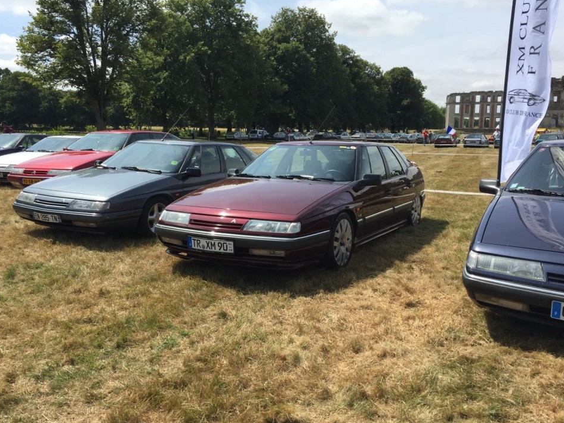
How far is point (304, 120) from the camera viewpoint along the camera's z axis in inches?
2326

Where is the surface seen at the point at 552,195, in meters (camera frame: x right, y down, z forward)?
(2.47, -0.15, 4.26)

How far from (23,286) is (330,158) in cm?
370

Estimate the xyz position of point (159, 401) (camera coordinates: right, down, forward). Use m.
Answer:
(-0.70, 1.08, 2.64)

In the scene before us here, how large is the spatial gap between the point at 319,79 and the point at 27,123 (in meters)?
50.9

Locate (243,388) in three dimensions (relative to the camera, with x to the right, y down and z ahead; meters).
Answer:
(-0.23, 1.07, 2.80)

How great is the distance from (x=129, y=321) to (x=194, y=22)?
4628 centimetres

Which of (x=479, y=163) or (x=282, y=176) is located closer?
(x=282, y=176)

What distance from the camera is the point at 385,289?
181 inches

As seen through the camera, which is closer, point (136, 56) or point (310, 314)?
point (310, 314)

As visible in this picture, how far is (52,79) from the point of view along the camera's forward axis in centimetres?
3247

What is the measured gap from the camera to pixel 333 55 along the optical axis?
59631 millimetres

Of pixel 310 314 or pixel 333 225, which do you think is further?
pixel 333 225

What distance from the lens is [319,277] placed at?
4.94m

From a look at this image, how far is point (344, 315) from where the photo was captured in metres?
3.92

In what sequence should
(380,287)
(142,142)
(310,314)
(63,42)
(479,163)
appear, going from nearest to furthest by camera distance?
(310,314) < (380,287) < (142,142) < (479,163) < (63,42)

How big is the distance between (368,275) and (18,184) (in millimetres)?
7612

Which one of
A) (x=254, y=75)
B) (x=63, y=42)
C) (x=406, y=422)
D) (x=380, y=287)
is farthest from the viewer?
(x=254, y=75)

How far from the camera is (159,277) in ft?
16.0

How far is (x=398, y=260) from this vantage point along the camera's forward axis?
5679 millimetres

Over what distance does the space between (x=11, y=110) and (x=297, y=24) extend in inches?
1904

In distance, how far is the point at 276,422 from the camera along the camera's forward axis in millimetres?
2473

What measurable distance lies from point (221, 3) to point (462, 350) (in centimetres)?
4796
